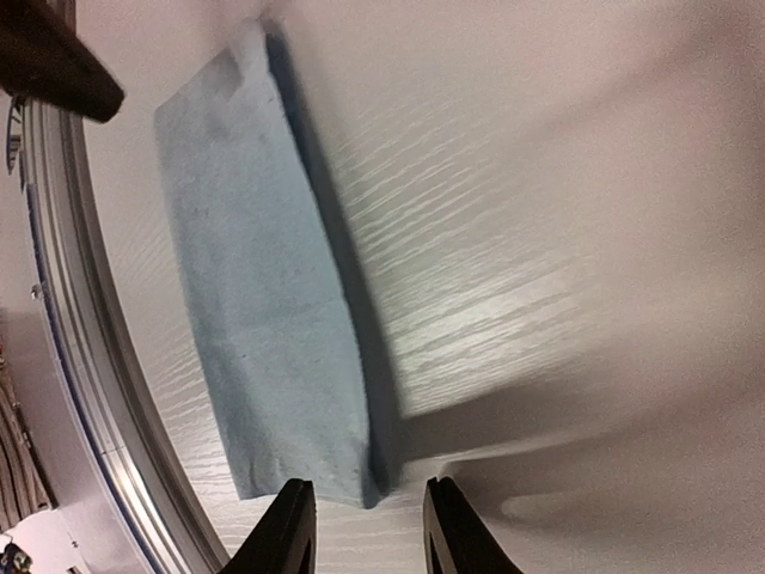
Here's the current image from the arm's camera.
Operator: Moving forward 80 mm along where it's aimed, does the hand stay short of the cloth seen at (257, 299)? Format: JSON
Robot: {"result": false}
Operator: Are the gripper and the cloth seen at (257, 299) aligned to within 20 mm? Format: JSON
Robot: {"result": false}
